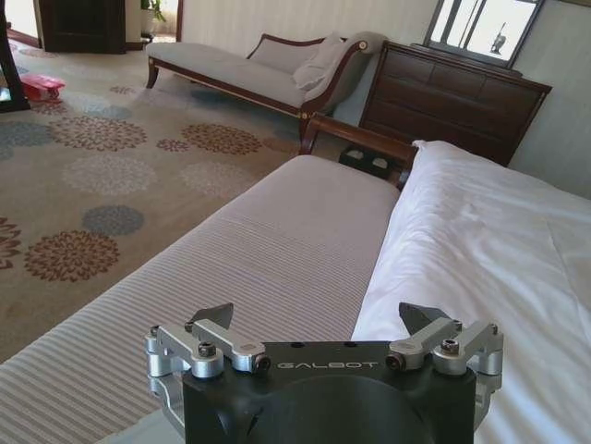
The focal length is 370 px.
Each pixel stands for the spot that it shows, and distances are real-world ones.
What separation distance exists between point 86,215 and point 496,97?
8.569ft

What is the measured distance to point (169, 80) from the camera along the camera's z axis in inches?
139.91

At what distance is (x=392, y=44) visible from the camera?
258.7 centimetres

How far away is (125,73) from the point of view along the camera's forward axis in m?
3.436

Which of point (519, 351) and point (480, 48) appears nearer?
point (519, 351)

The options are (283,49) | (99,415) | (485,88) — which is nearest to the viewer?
(99,415)

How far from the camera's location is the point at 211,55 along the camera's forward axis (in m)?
3.148

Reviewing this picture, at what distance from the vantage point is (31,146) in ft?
6.296

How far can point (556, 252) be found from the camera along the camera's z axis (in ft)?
2.667

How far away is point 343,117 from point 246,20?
1.304 meters

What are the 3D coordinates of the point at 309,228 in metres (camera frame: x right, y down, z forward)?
(0.036, 0.003, 1.016)

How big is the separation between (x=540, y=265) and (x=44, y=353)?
0.911 meters

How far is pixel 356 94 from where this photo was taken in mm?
3154

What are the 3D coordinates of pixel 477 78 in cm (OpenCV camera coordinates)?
(124.8, -102.5, 249.0)

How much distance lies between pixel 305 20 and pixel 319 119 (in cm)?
215.2

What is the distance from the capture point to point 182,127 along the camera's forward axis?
262.8 centimetres

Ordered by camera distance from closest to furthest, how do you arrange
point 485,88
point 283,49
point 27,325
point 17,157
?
point 27,325, point 17,157, point 485,88, point 283,49

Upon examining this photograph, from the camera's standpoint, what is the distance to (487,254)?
2.505 feet

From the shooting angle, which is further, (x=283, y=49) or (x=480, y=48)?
(x=283, y=49)

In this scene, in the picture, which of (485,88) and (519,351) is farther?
(485,88)

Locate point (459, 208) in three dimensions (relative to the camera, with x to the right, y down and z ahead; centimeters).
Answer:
(42.1, -4.8, 93.8)

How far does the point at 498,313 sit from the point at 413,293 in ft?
0.479

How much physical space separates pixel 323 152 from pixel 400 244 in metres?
2.107
